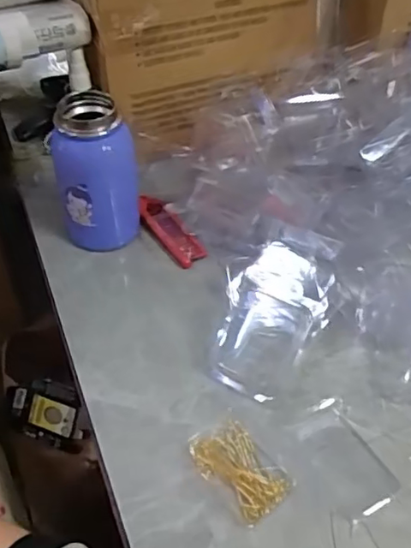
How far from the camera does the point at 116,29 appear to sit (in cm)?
56.4

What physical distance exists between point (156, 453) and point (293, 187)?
301 millimetres

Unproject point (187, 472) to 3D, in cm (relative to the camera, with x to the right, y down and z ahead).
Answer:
(-1.4, 14.6, 41.8)

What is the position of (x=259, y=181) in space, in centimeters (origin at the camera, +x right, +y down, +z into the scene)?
(5.2, -8.9, 55.1)

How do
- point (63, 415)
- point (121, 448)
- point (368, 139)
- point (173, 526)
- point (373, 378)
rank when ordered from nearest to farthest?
point (173, 526), point (121, 448), point (373, 378), point (368, 139), point (63, 415)

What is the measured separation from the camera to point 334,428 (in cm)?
44.5

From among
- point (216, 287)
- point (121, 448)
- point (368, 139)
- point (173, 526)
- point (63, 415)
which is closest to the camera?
point (173, 526)

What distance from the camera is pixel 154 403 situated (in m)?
0.460

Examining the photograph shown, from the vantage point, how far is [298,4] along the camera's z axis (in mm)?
641

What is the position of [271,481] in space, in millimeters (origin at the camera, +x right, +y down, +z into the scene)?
(47, 147, 400)

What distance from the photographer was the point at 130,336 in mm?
508

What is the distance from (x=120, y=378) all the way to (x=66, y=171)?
0.193 metres

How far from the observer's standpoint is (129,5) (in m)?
0.556

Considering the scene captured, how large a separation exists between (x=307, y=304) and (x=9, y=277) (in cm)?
49.5

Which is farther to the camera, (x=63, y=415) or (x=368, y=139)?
(x=63, y=415)

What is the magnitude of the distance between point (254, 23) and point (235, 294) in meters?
0.325

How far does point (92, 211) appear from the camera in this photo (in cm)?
53.5

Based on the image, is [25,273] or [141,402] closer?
[141,402]

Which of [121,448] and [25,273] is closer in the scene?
[121,448]

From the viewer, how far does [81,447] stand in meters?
0.791

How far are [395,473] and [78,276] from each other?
0.333 m

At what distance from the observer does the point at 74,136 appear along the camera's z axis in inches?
19.39

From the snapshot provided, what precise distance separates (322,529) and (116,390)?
18.9 centimetres
